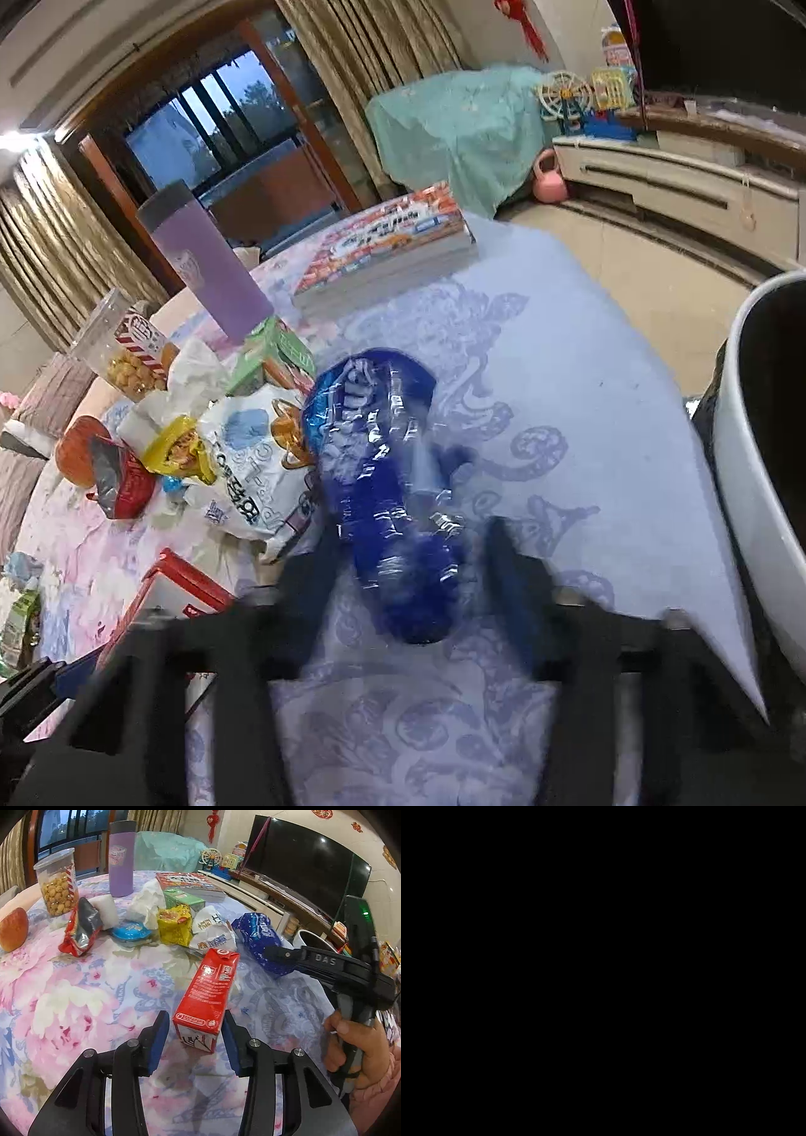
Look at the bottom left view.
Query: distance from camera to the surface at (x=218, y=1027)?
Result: 9 centimetres.
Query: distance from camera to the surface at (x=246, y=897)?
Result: 123 centimetres.
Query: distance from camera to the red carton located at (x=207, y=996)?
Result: 11 centimetres.
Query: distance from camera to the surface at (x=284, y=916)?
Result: 103 centimetres.
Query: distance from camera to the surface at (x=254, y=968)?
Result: 20 centimetres.
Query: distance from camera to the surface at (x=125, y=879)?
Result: 28 centimetres.
